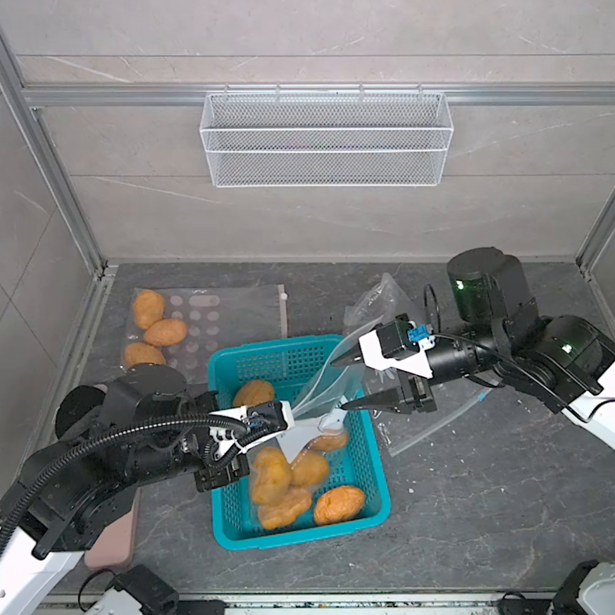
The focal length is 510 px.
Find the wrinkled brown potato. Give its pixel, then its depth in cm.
(149, 304), 108.5 cm
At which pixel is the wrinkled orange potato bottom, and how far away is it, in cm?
(340, 504), 80.9 cm
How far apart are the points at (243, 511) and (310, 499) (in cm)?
11.5
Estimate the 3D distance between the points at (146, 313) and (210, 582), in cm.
53.4
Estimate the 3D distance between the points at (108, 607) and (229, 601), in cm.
21.9
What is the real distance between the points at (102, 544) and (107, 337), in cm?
44.2
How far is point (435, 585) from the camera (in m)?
0.792
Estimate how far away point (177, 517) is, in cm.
85.7
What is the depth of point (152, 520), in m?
0.856
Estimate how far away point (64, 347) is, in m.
1.144
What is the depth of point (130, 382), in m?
0.454
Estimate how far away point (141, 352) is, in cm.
100.2
